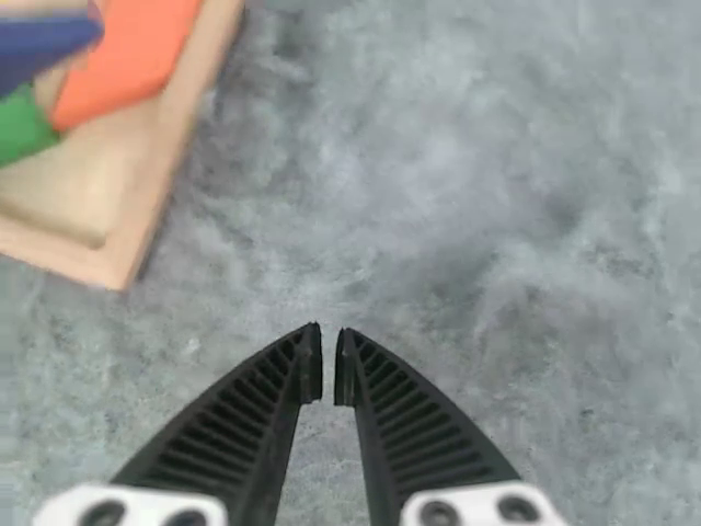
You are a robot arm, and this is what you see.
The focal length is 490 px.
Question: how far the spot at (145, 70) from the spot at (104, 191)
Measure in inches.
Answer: 1.5 in

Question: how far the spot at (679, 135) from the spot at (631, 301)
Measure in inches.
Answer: 2.4 in

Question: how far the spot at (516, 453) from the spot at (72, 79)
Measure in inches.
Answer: 7.3 in

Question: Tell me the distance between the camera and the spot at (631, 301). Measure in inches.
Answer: 6.8 in

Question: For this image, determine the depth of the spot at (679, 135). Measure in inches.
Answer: 6.8 in

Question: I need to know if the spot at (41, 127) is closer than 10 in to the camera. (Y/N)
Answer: Y

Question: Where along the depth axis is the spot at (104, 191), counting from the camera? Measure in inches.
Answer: 6.1 in

